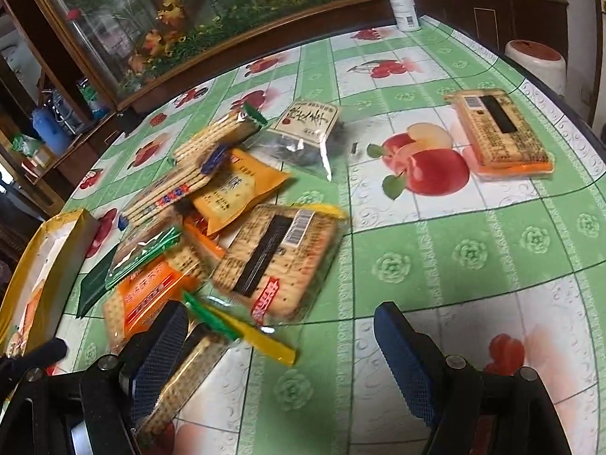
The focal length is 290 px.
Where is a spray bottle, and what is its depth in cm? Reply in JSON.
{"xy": [401, 4], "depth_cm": 34.8}
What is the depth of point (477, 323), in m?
0.11
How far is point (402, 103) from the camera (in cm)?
25.2
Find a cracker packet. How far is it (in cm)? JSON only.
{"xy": [306, 137], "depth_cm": 22.6}
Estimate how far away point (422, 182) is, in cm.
18.3
